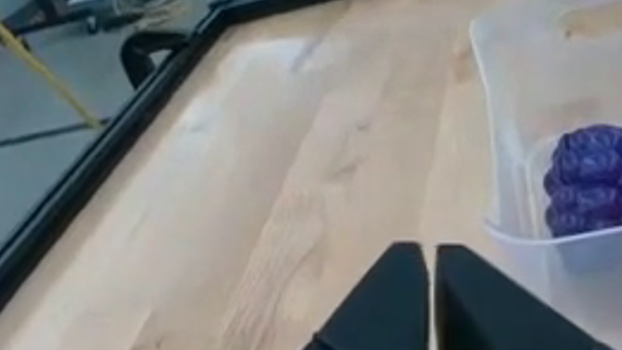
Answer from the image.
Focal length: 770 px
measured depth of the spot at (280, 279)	38.8cm
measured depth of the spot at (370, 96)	52.2cm
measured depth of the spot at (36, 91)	357.6cm
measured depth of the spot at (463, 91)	48.3cm
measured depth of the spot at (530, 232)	34.5cm
